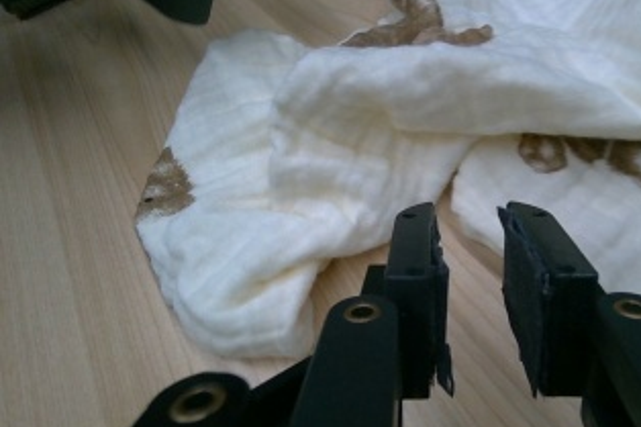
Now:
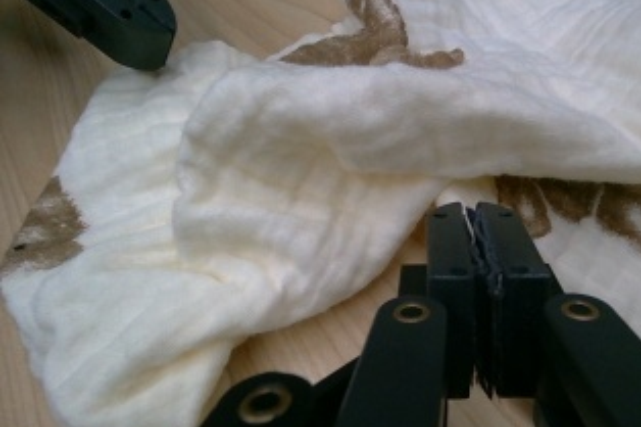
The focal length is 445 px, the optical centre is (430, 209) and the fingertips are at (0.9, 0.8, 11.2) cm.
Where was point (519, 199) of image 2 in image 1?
[540, 142]
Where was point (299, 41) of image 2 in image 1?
[356, 35]
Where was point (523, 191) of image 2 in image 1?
[545, 137]
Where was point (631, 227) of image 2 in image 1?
[637, 169]
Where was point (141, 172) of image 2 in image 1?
[234, 141]
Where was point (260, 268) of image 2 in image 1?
[337, 207]
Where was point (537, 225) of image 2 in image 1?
[556, 162]
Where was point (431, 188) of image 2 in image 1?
[465, 144]
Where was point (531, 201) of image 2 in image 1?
[552, 144]
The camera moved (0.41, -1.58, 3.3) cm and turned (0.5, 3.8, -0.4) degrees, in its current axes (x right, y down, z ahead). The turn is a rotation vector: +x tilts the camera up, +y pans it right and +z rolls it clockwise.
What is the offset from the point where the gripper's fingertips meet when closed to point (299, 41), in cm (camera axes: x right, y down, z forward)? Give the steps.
In image 1: (356, 35)
Lens distortion: small
Without the rotation = (356, 35) rotated by (-0.5, -3.8, 0.4) degrees = (327, 37)
Disparity in x = 327 - 299 = 28 px
Pixels from centre = 327 - 430 = -103 px
Depth = (focal length * move right - pixels from centre * move ahead) / disparity = (445 * 0.41 - (-103) * 3.3) / 28 = (182.45 - (-339.9)) / 28 = 522.35 / 28 = 18.7 cm
Right of the camera = (x - centre x) * depth / focal length = (299 - 430) * 18.7 / 445 = -5.5 cm
Down from the camera = (y - centre y) * depth / focal length = (41 - 209) * 18.7 / 445 = -7.1 cm
Offset = (right, down, depth) - fingertips = (-5.5, -7.1, 18.7) - (0.9, 0.8, 11.2) = (-6.4, -7.9, 7.5) cm
If I closed now, would that point be between the fingertips? no
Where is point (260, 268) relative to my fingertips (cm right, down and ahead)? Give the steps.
In image 1: (337, 207)
Lens distortion: small
Without the rotation = (337, 207) rotated by (-0.5, -3.8, 0.4) degrees = (306, 210)
Disparity in y = 210 - 268 = -58 px
Pixels from centre = 210 - 209 = 1 px
Depth = (focal length * move down - pixels from centre * move ahead) / disparity = (445 * (-1.58) - 1 * 3.3) / (-58) = (-703.1 - 3.3) / (-58) = -706.4 / (-58) = 12.2 cm
Right of the camera = (x - centre x) * depth / focal length = (260 - 430) * 12.2 / 445 = -4.7 cm
Down from the camera = (y - centre y) * depth / focal length = (268 - 209) * 12.2 / 445 = 1.6 cm
Offset = (right, down, depth) - fingertips = (-4.7, 1.6, 12.2) - (0.9, 0.8, 11.2) = (-5.6, 0.8, 1.0) cm
If I closed now, would that point be between the fingertips? no
